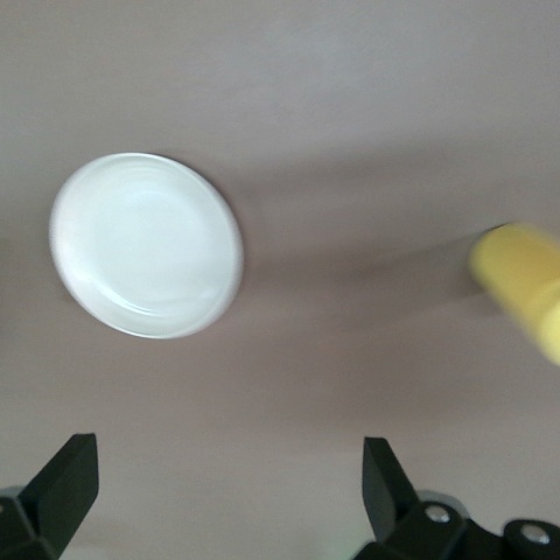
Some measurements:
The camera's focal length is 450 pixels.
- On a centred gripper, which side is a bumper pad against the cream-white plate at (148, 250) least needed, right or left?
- right
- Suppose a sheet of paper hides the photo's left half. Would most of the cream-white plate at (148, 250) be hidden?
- yes
